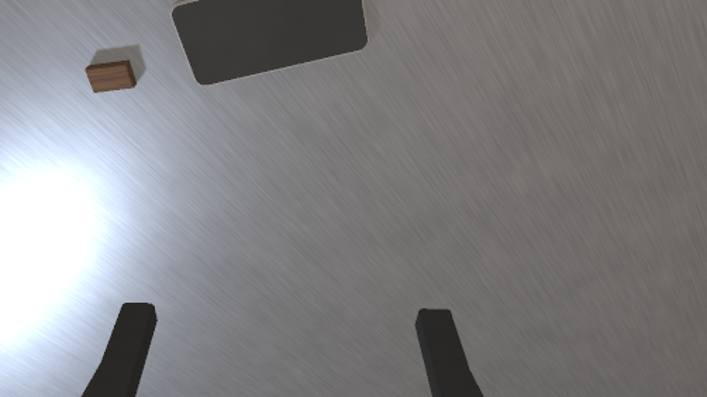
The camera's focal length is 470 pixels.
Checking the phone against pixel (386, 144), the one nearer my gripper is the phone.
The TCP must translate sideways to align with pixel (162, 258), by 0.146 m left.
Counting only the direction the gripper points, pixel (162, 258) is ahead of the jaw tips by 0.299 m.
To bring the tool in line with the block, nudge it left.
